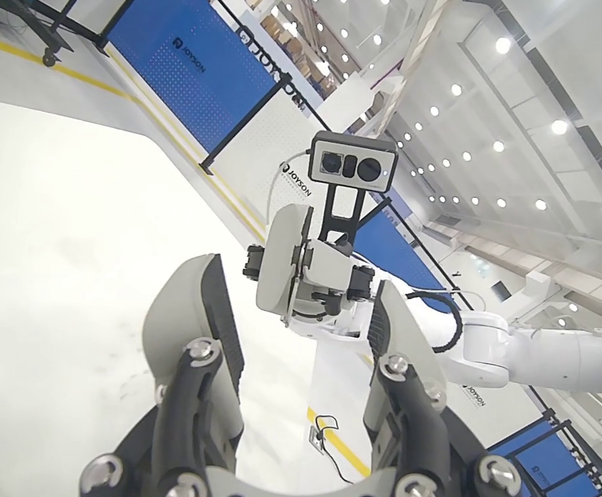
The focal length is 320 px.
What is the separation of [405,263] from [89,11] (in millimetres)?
3552

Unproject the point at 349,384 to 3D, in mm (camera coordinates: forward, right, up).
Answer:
(2696, 430, -1187)

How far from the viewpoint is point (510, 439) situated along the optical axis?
10.446 feet

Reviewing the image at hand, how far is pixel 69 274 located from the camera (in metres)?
0.305

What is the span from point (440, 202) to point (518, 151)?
6.194 feet

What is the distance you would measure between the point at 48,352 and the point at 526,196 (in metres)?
7.141

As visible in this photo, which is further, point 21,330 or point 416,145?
point 416,145

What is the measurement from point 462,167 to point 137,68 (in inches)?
233.99

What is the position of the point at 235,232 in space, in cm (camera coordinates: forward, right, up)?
(275.0, -55.0, 13.5)

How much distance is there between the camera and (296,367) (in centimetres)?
58.0

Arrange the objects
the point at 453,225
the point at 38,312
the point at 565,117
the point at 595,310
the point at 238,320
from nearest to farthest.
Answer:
the point at 38,312, the point at 238,320, the point at 565,117, the point at 595,310, the point at 453,225

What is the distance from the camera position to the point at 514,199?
6.152 m

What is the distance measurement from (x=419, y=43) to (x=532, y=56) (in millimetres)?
1578

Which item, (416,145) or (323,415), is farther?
(416,145)

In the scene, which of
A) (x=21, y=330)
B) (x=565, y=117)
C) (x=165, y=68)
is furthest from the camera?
(x=565, y=117)

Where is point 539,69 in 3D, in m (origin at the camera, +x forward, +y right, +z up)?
(4.184, 3.071, 2.329)

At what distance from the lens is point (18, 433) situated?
18.7 centimetres

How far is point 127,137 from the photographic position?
62.2 cm

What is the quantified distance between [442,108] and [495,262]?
9.978 ft

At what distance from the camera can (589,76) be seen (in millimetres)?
3619

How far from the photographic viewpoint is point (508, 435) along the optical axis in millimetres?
3362

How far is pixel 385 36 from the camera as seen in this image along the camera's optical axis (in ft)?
19.903

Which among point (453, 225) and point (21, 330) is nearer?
point (21, 330)
